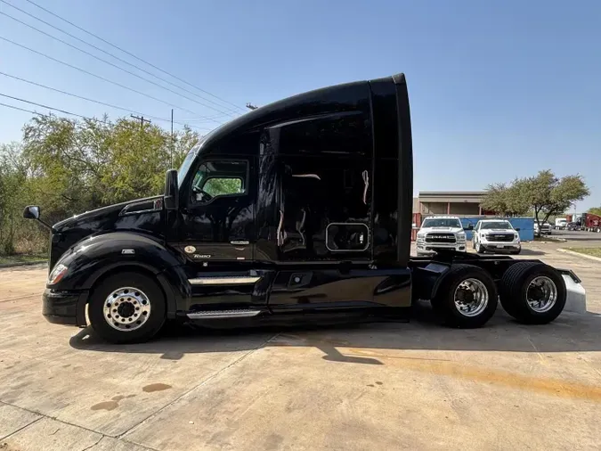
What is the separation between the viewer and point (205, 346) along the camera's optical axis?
202 inches

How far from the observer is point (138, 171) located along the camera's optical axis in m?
21.5

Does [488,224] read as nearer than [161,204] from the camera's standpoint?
No

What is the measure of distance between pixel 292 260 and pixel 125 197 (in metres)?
18.7

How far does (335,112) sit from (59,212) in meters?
18.7

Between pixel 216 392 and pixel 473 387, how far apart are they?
239cm

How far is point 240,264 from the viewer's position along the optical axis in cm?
546

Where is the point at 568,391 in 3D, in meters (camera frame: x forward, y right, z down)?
(3.81, 2.47, 1.53)

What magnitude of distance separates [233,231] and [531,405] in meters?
3.72

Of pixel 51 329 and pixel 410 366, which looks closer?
pixel 410 366

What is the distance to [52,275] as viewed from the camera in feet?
16.7

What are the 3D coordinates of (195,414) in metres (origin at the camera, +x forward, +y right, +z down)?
(3.31, -0.84, 1.51)

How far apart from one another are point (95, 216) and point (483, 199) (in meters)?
50.8

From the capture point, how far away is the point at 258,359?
15.1 ft

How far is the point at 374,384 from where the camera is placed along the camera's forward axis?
3922 mm

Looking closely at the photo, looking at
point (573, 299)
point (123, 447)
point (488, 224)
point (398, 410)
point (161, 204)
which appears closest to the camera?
point (123, 447)

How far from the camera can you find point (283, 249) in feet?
17.9

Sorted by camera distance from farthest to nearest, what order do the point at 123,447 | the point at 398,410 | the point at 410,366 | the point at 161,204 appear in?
the point at 161,204 → the point at 410,366 → the point at 398,410 → the point at 123,447

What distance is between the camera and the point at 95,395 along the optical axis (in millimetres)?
3666

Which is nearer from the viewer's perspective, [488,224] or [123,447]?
[123,447]

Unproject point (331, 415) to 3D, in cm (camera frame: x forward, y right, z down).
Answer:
(330, 25, 152)

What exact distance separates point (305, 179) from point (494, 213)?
53.0 metres

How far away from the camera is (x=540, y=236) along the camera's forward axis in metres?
37.5
